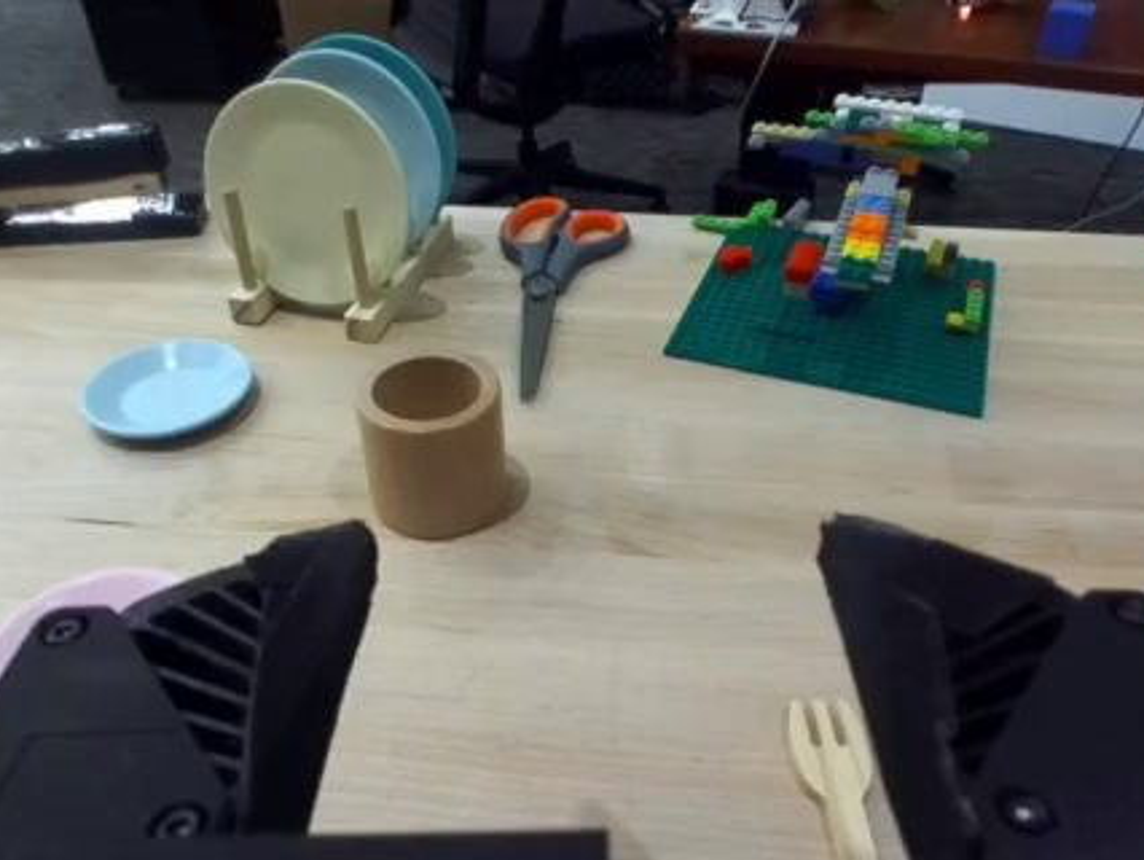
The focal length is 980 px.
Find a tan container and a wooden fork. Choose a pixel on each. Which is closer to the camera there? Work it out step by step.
Tan container: pixel (433, 442), depth ≈ 37.5 cm
Wooden fork: pixel (833, 791), depth ≈ 31.4 cm
Depths: 31.4 < 37.5
Answer: wooden fork
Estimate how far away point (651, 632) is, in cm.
37.0
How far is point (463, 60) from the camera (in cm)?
194.9
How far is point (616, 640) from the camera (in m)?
0.367
